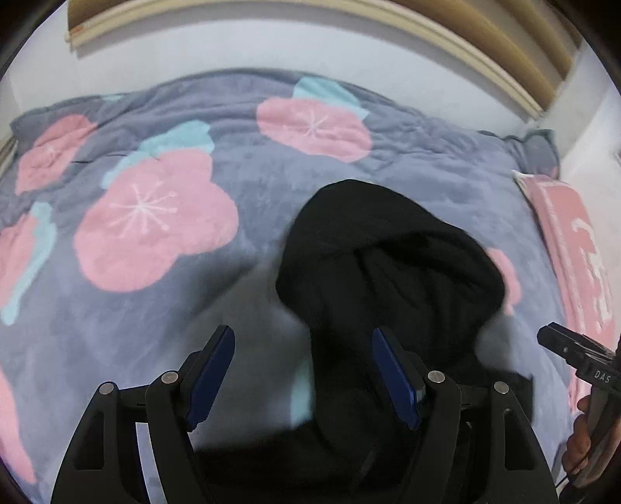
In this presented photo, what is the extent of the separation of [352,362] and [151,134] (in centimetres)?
45.4

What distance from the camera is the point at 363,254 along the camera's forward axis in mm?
258

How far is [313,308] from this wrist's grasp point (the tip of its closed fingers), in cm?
6.6

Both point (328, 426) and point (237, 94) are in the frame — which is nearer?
point (328, 426)

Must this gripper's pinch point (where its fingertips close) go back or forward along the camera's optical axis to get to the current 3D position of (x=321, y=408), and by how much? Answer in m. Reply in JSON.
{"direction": "forward", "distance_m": 0.055}

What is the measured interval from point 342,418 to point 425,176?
41.4 cm

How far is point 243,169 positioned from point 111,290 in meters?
0.231

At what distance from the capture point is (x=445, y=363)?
22.4 cm

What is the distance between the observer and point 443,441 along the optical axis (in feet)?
0.143

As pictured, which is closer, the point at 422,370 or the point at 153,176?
the point at 422,370

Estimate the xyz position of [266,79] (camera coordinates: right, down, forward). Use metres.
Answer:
(-0.084, -0.390, 0.390)

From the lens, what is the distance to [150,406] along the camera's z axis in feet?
0.178

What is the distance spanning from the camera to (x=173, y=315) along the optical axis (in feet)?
0.704

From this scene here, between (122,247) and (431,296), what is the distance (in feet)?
1.227

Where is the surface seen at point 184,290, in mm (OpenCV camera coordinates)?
(-126, 28, 227)

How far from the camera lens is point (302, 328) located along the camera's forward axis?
0.239 metres

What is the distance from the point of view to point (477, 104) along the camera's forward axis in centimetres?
46.0

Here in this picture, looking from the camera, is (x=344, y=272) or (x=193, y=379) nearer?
(x=193, y=379)

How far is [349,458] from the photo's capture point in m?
0.171

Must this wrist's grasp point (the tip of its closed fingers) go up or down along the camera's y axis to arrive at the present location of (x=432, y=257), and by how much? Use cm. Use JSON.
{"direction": "up", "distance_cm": 4.2}

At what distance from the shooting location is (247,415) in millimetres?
186

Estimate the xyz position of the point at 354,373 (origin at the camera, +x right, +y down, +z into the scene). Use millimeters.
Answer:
(44, 98, 198)

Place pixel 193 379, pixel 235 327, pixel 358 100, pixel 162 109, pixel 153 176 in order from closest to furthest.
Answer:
pixel 193 379, pixel 235 327, pixel 153 176, pixel 162 109, pixel 358 100

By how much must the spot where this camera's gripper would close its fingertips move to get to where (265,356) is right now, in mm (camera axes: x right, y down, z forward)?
(-39, 54, 88)

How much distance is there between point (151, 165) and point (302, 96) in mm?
317

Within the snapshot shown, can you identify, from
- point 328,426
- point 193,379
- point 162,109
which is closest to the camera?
point 193,379

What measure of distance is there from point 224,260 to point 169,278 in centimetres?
6.5
